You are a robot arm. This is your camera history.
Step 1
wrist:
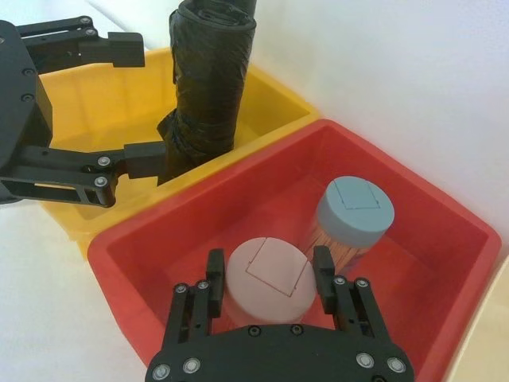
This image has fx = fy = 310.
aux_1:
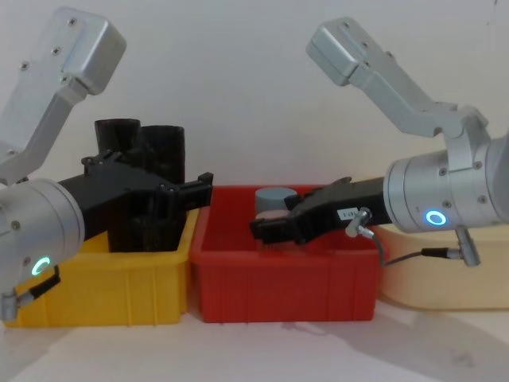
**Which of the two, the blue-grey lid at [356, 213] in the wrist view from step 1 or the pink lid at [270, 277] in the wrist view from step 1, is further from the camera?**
The blue-grey lid is more distant.

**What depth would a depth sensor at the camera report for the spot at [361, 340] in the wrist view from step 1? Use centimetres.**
I'd estimate 9.9 cm.

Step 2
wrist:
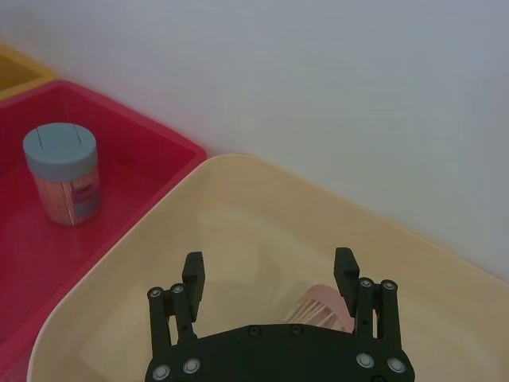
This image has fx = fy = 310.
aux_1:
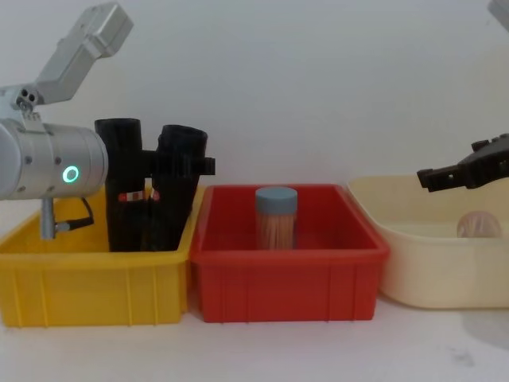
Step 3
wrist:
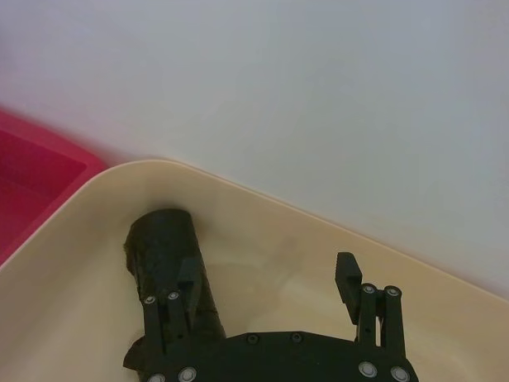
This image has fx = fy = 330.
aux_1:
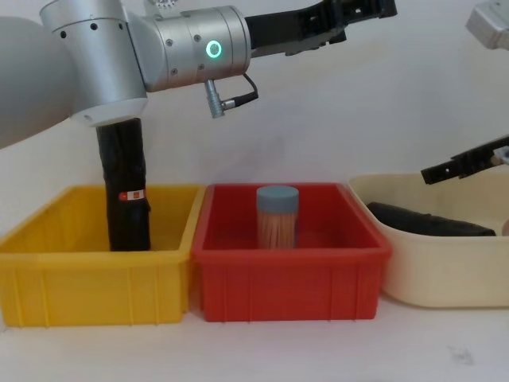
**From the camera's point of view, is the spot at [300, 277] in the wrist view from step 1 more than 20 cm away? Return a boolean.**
False

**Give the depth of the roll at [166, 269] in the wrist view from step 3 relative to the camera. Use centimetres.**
The camera is 20.6 cm from the roll at [166, 269] in the wrist view from step 3.

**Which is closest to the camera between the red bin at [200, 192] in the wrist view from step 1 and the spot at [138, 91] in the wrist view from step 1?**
I'd say the red bin at [200, 192] in the wrist view from step 1.

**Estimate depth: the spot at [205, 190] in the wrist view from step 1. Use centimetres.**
About 20.8 cm from the camera.

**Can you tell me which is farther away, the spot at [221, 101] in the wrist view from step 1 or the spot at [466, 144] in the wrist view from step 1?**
The spot at [466, 144] in the wrist view from step 1, by depth.

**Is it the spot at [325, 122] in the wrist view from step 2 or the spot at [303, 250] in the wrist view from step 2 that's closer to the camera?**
Closer: the spot at [325, 122] in the wrist view from step 2

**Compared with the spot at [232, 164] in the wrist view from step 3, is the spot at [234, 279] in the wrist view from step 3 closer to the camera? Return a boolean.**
False

